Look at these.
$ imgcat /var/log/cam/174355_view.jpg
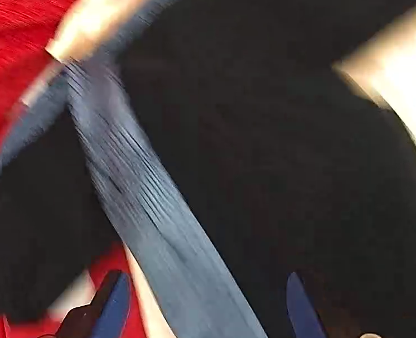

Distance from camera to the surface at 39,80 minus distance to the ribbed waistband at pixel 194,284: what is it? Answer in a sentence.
The additional distance from the camera to the surface at 39,80, beyond the ribbed waistband at pixel 194,284, is 166 mm.
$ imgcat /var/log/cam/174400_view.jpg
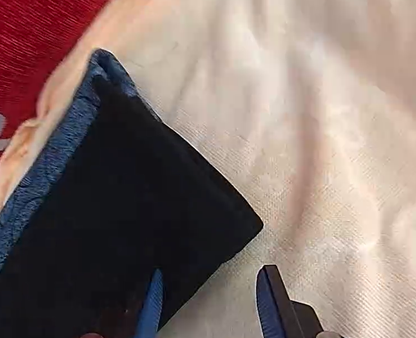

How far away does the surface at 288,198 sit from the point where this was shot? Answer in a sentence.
Along the camera's viewing axis, the surface at 288,198 is 161 mm out.
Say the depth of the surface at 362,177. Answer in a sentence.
In this image, the depth of the surface at 362,177 is roughly 148 mm.
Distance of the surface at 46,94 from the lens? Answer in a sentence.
The distance between the lens and the surface at 46,94 is 267 mm.
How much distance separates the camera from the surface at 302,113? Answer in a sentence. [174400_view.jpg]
The surface at 302,113 is at a depth of 167 mm.
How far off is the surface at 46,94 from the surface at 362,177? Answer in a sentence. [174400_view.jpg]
distance from the surface at 362,177 to the surface at 46,94 is roughly 251 mm
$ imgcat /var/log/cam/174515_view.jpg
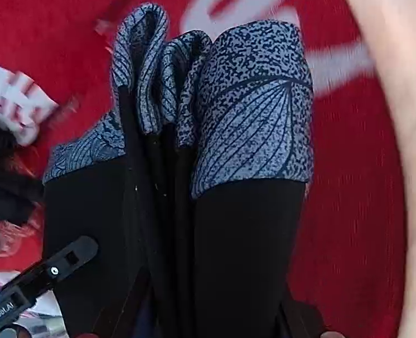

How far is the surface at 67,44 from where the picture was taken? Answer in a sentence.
The picture puts the surface at 67,44 at a depth of 444 mm.
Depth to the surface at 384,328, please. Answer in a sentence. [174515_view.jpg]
Looking through the camera, the surface at 384,328 is about 142 mm away.
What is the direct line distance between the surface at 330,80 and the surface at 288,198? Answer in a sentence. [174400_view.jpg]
The surface at 330,80 and the surface at 288,198 sit about 65 mm from each other.
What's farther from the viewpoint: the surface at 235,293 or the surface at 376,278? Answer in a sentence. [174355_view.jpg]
Of the surface at 235,293 and the surface at 376,278, the one sitting further away is the surface at 235,293.
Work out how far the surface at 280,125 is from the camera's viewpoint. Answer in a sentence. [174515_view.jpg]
The distance between the lens and the surface at 280,125 is 99 mm.
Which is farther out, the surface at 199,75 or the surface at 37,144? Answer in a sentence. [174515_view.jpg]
Of the surface at 199,75 and the surface at 37,144, the one with the larger depth is the surface at 37,144.
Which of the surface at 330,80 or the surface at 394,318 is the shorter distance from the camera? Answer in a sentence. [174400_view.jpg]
Comparing the surface at 330,80 and the surface at 394,318, the smaller distance from the camera belongs to the surface at 394,318.
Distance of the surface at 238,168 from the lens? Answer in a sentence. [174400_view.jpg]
The z-distance from the camera to the surface at 238,168 is 176 mm.
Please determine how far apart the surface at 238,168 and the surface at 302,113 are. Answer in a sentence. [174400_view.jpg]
The Euclidean distance from the surface at 238,168 to the surface at 302,113 measures 44 mm.
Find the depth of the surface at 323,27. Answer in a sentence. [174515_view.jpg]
The distance between the lens and the surface at 323,27 is 172 mm.
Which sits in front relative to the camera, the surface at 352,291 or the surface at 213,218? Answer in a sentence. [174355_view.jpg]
In the depth comparison of the surface at 352,291 and the surface at 213,218, the closer one is the surface at 352,291.
